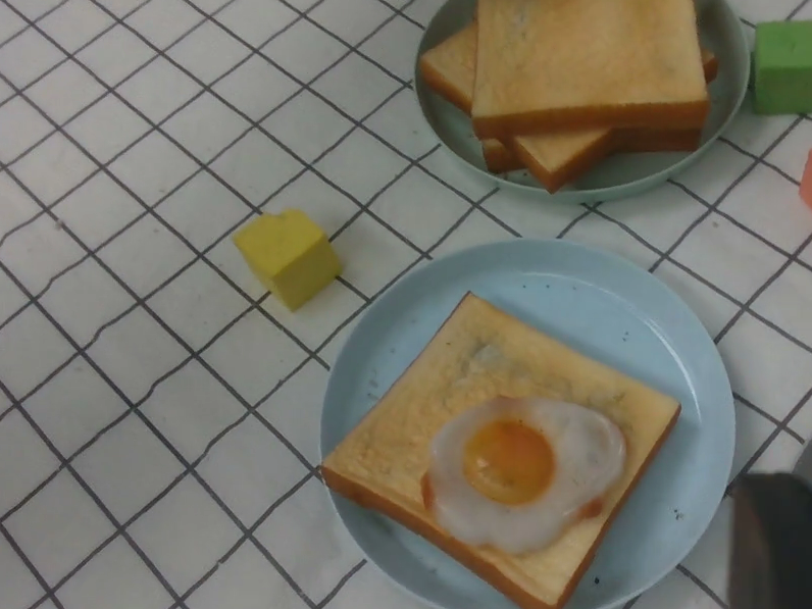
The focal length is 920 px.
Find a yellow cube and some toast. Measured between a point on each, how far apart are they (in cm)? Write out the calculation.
Yellow cube: pixel (280, 242), depth ≈ 46.4 cm
Toast: pixel (489, 356), depth ≈ 43.0 cm
Gap across the image ≈ 11.8 cm
Depth gap = 46.4 - 43.0 = 3.4 cm
Distance = √(gap across the image² + depth gap²) = √(11.8² + 3.4²) = 12.3 cm
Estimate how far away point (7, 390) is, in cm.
47.6
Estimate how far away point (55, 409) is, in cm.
46.7
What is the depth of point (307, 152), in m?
0.538
